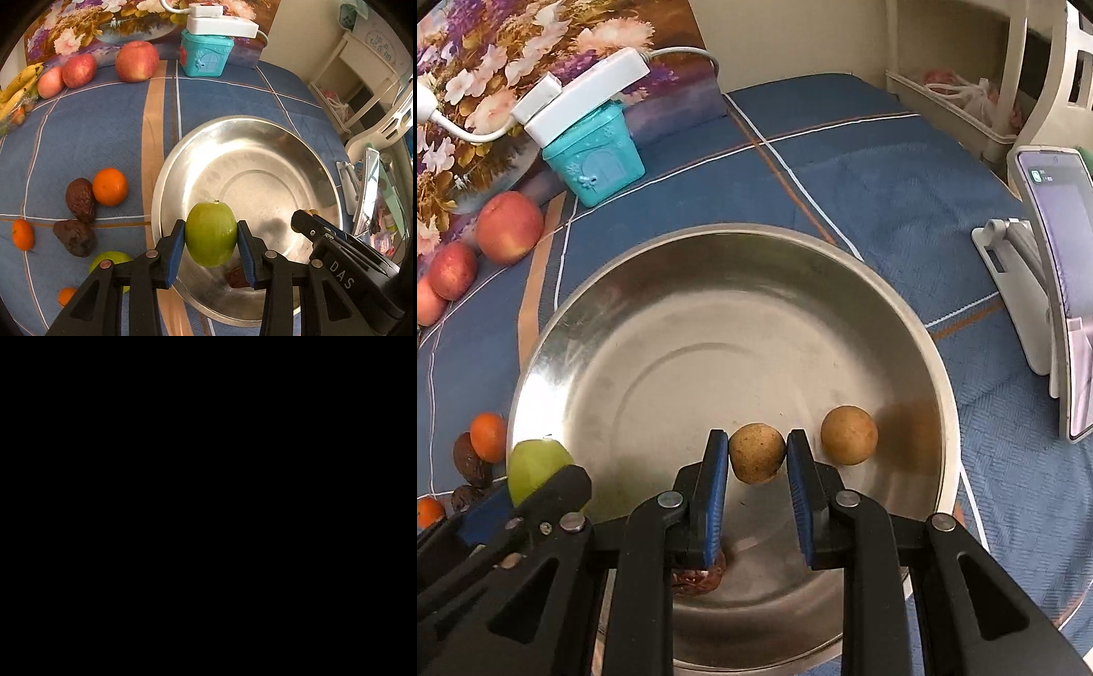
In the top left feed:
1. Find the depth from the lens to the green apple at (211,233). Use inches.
Roughly 3.8 inches.
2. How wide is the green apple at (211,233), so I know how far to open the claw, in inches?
It's about 1.4 inches across.
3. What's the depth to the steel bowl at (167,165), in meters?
I'd say 0.133 meters.
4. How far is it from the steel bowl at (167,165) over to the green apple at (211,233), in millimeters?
That's roughly 69 millimeters.
